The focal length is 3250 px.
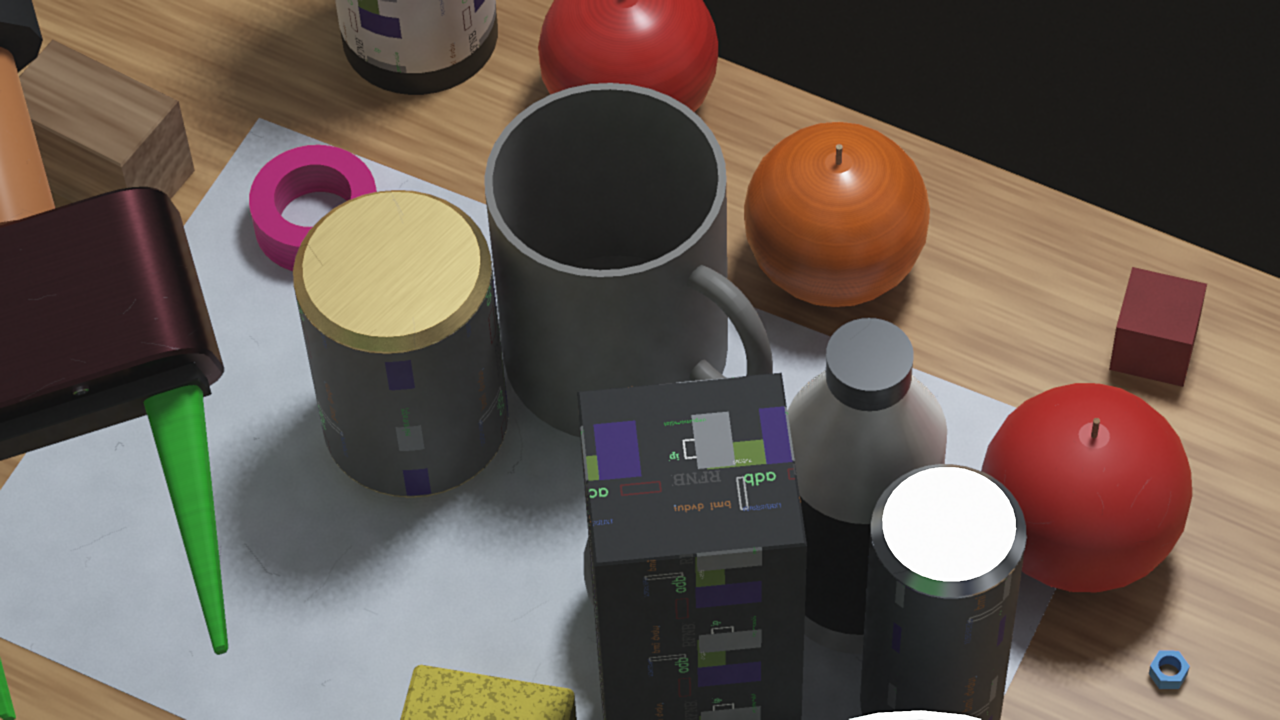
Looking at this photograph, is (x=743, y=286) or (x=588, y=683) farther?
(x=743, y=286)

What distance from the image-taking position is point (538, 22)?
1409mm

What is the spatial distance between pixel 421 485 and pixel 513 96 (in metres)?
0.20

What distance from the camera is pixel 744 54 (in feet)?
6.04

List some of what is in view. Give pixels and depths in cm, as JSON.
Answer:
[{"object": "block", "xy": [102, 127], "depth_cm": 132.1}, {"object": "can", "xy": [941, 594], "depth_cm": 109.5}]

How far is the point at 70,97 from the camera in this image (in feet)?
4.37

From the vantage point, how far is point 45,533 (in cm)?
127.1

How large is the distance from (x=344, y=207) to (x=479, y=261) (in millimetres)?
58

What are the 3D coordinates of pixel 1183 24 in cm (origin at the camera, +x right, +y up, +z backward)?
(27.4, 16.9, -163.8)

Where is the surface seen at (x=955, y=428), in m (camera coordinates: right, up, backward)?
(0.125, -0.027, -1.287)

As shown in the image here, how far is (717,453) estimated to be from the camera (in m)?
1.04

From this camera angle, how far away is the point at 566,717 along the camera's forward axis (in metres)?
1.18

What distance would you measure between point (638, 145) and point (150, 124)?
0.676 feet

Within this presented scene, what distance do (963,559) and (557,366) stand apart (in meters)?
0.22

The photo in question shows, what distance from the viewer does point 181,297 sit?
99.1 centimetres

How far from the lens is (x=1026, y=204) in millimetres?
1348

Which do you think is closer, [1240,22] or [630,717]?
[630,717]

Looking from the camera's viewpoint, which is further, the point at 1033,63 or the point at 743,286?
the point at 1033,63
